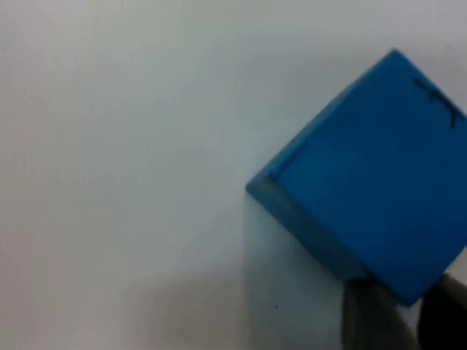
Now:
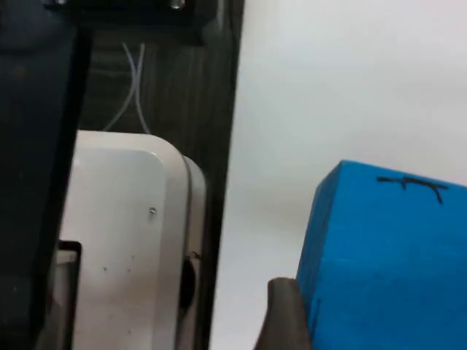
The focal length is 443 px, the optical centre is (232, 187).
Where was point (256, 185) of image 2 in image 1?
out of view
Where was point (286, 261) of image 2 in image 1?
out of view
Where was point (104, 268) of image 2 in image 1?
out of view
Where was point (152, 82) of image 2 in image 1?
out of view
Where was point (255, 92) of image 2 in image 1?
out of view
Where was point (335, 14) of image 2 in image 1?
out of view
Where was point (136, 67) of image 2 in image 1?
out of view
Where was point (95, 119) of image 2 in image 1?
out of view
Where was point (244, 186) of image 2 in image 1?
out of view
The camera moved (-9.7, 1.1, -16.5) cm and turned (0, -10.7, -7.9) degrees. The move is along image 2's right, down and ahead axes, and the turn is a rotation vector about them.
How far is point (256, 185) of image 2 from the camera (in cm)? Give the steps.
Match in image 1: out of view, so can't triangulate
Depth ≈ 32.8 cm
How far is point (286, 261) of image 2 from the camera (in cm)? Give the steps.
Match in image 1: out of view, so can't triangulate
Depth ≈ 32.3 cm
